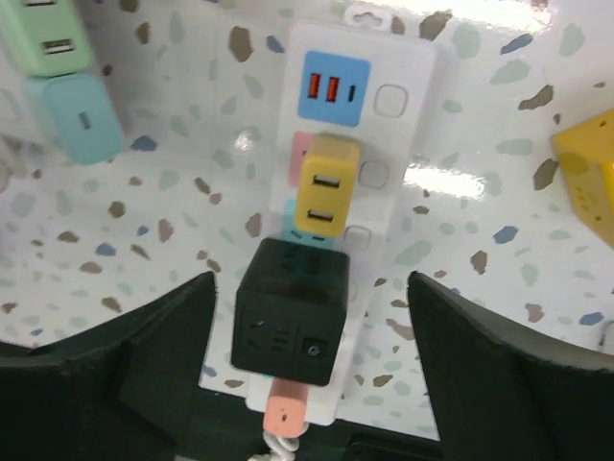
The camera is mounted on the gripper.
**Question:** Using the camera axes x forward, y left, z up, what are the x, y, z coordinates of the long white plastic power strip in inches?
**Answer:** (7.5, -1.8, 3.6)

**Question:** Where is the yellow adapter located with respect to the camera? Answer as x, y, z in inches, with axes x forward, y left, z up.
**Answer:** (6.9, -0.2, 0.9)

